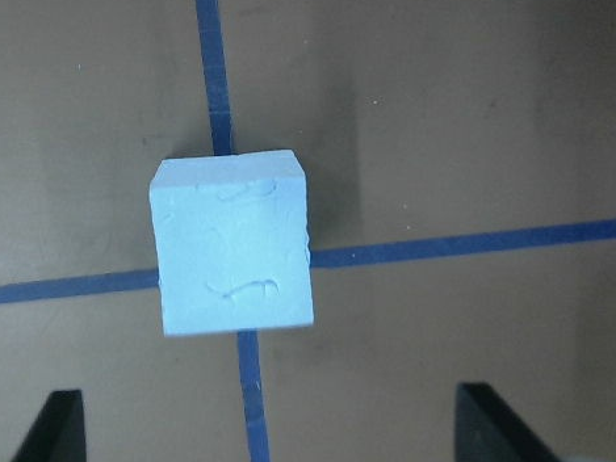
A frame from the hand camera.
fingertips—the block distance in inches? 3.3
